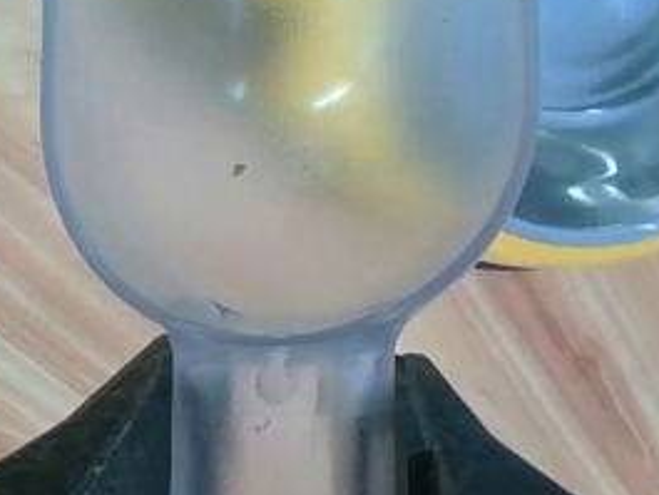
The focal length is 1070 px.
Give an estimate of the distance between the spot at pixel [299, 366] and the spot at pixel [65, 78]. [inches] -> 1.7 in
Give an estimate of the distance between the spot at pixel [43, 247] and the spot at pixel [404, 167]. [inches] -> 9.3 in
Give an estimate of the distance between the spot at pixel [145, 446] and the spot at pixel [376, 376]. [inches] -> 1.2 in
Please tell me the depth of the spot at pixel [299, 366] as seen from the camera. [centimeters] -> 12.2 cm
